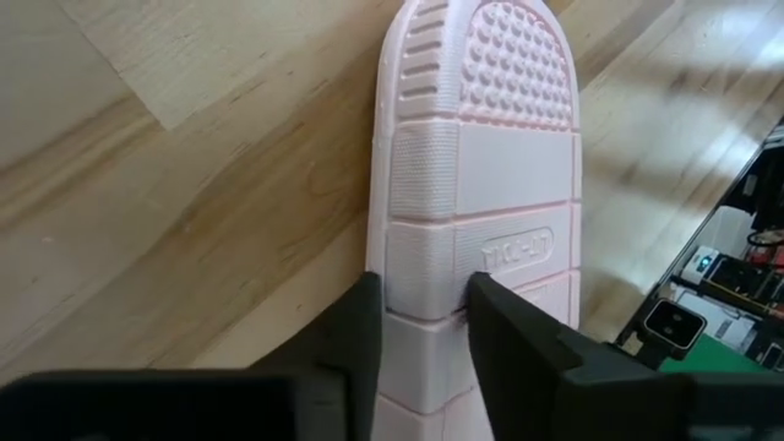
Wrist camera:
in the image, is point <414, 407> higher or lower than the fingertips Lower.
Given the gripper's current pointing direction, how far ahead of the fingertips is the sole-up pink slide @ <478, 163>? Approx. 0.012 meters.
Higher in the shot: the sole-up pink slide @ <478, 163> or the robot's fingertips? The sole-up pink slide @ <478, 163>.
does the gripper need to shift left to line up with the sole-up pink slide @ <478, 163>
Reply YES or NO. NO.
